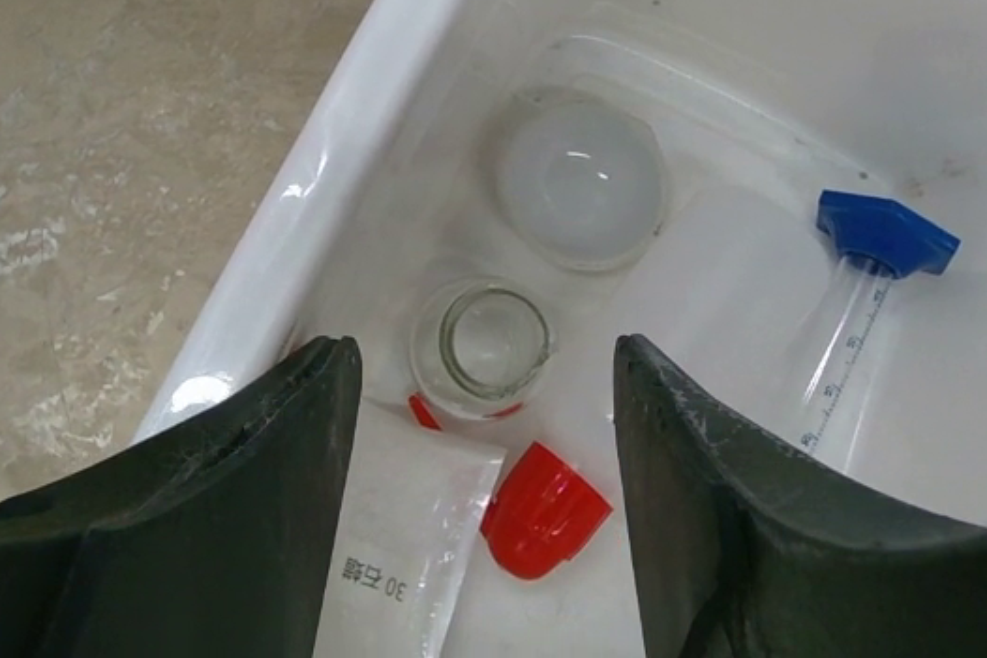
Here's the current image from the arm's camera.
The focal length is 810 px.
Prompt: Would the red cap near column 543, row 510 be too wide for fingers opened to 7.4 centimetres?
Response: No

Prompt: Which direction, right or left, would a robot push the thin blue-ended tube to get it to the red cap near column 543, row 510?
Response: Left

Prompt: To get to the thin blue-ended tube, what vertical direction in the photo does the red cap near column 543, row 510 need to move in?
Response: Up

